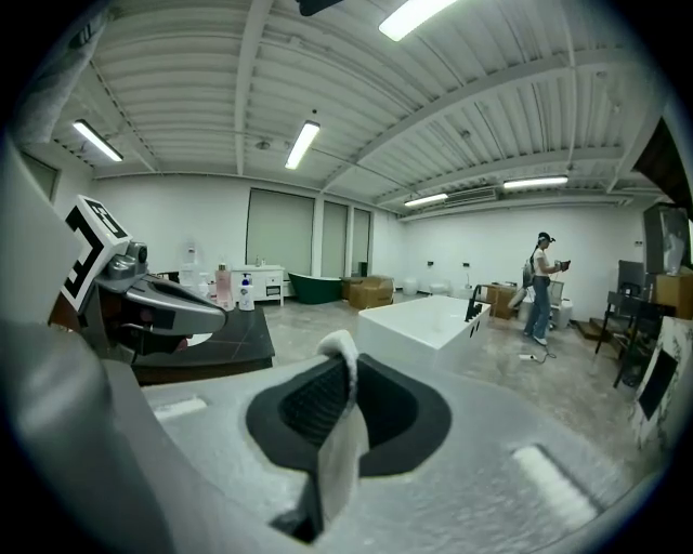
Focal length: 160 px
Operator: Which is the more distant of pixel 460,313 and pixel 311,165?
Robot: pixel 311,165
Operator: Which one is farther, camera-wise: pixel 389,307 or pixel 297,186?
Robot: pixel 297,186
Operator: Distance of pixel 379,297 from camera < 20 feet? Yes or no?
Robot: Yes.
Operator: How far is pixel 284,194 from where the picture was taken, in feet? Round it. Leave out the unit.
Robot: 12
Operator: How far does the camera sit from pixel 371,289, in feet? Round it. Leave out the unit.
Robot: 11
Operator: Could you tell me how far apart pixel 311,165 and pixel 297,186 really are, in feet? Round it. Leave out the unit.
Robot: 3
